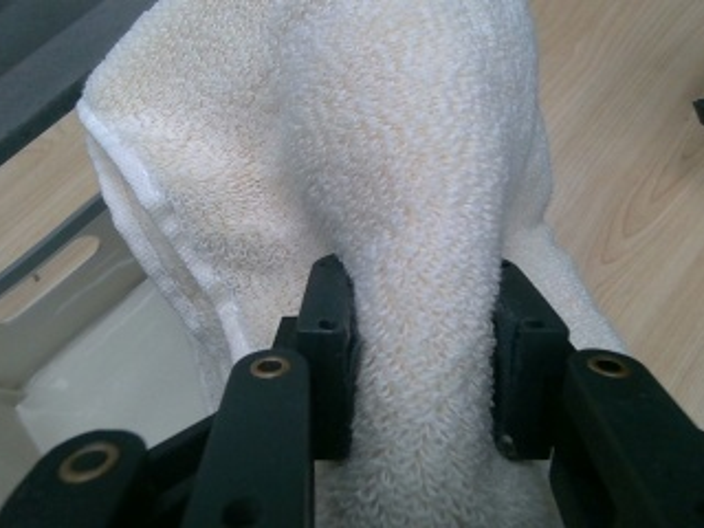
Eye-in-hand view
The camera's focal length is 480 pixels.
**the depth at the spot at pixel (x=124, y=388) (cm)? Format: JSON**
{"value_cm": 34.7}

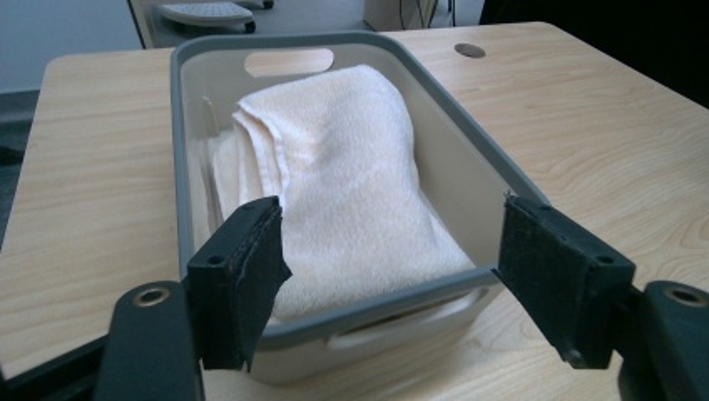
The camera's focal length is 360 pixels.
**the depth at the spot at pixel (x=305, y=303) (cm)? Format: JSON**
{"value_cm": 15.8}

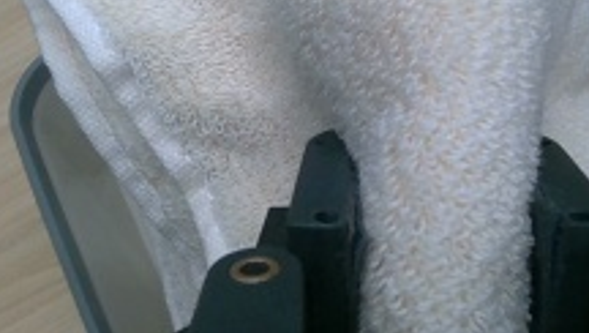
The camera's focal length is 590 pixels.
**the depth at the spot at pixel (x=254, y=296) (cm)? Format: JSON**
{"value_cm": 6.8}

